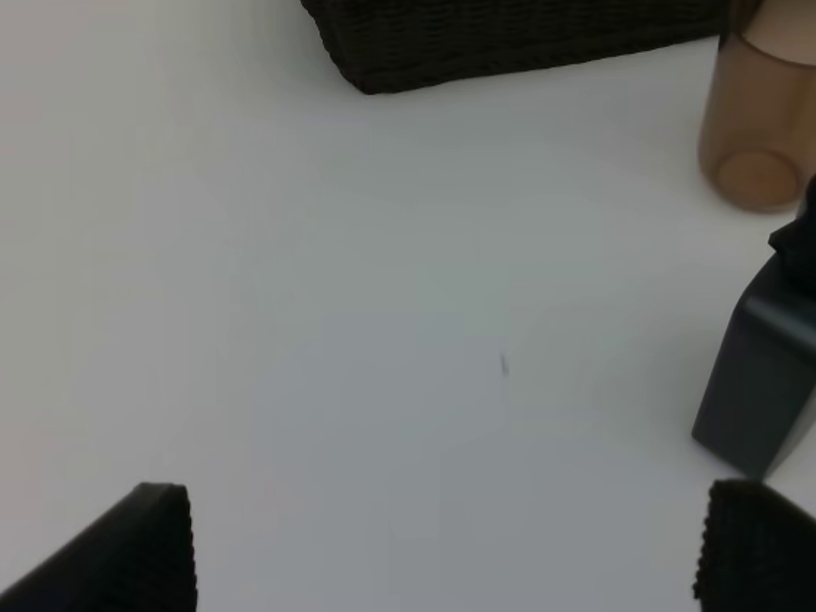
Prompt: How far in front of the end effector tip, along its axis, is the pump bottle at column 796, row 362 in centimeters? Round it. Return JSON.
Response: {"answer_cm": 15}

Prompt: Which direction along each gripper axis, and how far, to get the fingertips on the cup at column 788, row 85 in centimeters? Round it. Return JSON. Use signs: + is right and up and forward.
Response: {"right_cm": 15, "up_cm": 1, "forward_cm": 26}

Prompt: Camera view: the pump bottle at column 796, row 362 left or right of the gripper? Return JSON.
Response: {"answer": "right"}

